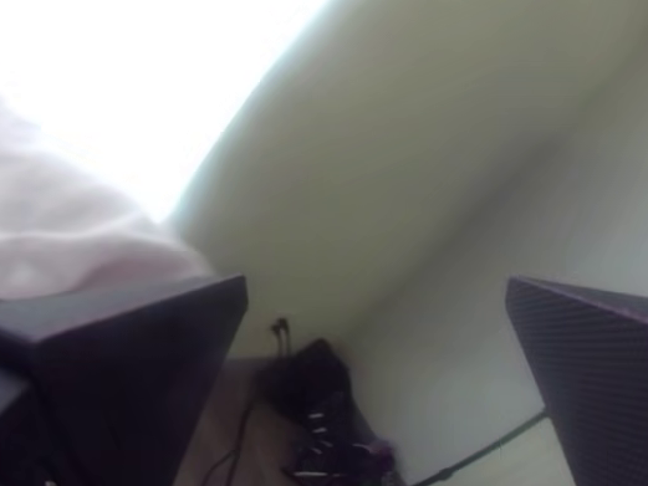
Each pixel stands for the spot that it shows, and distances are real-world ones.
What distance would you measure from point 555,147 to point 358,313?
2.800ft

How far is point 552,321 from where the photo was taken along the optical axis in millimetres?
80

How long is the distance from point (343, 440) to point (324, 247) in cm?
80.9

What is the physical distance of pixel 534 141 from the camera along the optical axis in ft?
3.659

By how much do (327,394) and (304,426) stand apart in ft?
0.556

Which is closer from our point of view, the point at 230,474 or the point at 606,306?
the point at 606,306

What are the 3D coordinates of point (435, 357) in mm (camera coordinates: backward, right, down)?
(-1341, 355, 385)

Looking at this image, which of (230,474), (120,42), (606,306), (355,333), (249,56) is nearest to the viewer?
(606,306)

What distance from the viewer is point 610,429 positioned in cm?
6.1

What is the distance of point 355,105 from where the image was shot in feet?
2.503

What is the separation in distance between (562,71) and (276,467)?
1.564 metres

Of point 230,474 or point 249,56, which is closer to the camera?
point 249,56

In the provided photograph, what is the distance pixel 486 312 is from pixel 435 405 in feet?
1.184

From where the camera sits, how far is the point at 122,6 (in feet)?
1.518

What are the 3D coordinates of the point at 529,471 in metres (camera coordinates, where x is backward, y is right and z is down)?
(-1.026, 0.565, 0.704)

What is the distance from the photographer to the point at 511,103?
949 mm

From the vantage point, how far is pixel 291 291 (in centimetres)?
117.1

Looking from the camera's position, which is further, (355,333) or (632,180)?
(355,333)

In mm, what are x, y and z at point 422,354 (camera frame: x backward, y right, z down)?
(-1375, 317, 381)

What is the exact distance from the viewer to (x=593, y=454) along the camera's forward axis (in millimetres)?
66

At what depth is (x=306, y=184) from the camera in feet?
2.867

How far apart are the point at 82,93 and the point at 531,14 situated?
2.890ft

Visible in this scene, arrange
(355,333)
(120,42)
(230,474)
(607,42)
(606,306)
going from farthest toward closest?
(355,333)
(230,474)
(607,42)
(120,42)
(606,306)
